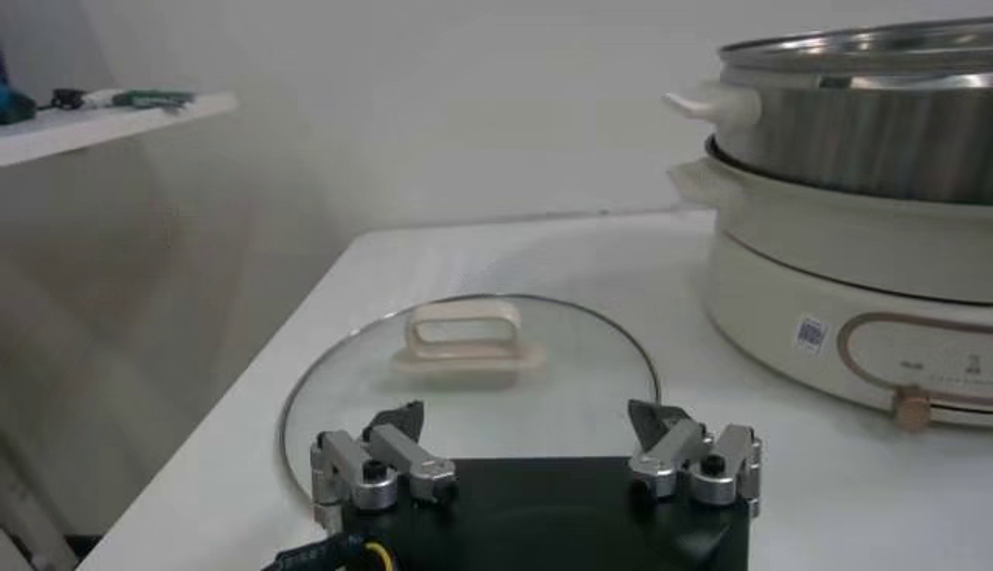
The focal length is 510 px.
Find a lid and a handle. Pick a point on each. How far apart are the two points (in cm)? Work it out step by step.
Lid: pixel (525, 371), depth ≈ 41.3 cm
Handle: pixel (722, 104), depth ≈ 33.0 cm
Gap across the image ≈ 22.2 cm
Depth gap = 41.3 - 33.0 = 8.3 cm
Distance = sqrt(gap across the image^2 + depth gap^2) = sqrt(22.2^2 + 8.3^2) = 23.7 cm
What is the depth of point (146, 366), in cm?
91.5
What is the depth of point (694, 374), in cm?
39.0
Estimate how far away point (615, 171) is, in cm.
70.2
